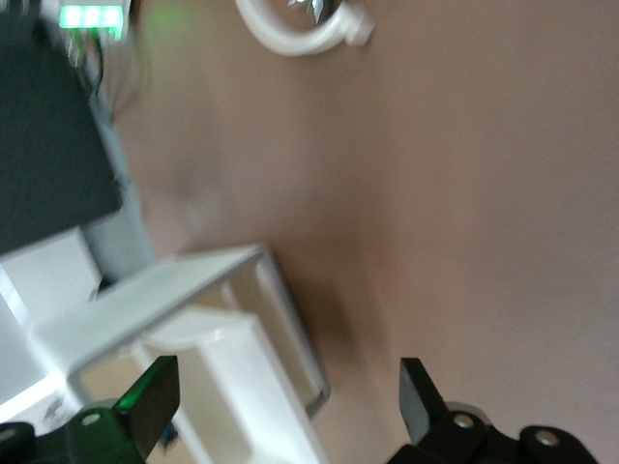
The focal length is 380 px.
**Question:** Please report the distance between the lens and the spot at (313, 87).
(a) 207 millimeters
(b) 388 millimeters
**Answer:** (b)

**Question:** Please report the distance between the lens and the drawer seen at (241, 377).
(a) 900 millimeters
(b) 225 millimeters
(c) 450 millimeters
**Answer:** (c)

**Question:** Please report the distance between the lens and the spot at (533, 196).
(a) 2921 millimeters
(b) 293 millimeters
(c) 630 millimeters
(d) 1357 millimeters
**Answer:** (b)

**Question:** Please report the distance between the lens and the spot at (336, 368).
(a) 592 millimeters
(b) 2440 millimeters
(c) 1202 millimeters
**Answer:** (a)

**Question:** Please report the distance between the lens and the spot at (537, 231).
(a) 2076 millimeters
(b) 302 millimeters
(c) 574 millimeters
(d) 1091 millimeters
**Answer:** (b)

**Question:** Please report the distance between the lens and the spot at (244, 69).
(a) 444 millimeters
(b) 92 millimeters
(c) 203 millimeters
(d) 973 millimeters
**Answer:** (a)

